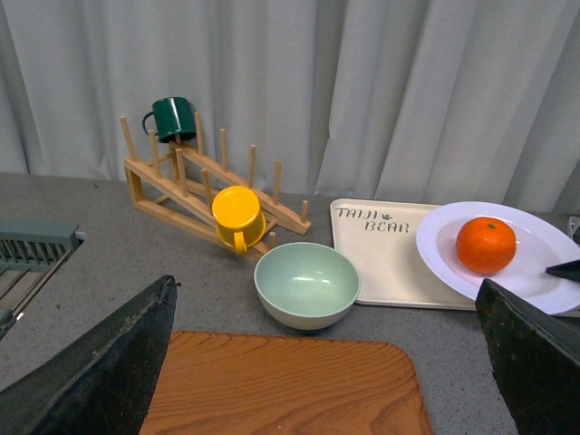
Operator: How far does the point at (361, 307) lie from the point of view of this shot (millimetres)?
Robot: About 502 mm.
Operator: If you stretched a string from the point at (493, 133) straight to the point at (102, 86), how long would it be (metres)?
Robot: That's roughly 0.735 m.
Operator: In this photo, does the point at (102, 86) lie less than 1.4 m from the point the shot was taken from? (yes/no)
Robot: yes
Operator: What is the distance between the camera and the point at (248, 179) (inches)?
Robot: Roughly 26.4 in from the viewpoint.
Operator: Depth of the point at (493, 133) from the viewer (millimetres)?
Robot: I'd estimate 666 mm.
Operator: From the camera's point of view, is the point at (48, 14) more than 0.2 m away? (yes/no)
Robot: yes
